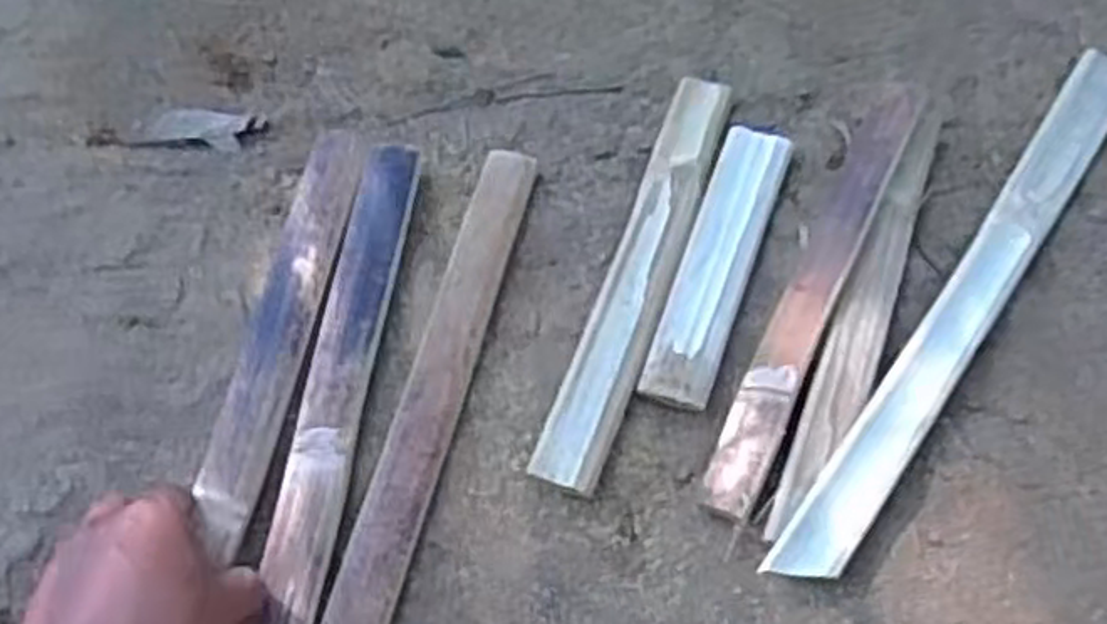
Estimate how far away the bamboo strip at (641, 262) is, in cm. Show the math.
Opposite edges: (717, 83), (557, 485)
Real size ≈ 25.5 cm
Size in the image = sqrt((717 - 557)^2 + (485 - 83)^2) = 433 px
Focal length ≈ 1140 px
Depth = focal length * real size / size in the image = 1140 * 25.5 / 433 = 67.1 cm
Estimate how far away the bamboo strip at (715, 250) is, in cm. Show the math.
Opposite edges: (761, 132), (669, 403)
Real size ≈ 16.8 cm
Size in the image = sqrt((761 - 669)^2 + (403 - 132)^2) = 286 px
Depth = focal length * real size / size in the image = 1140 * 16.8 / 286 = 67.0 cm
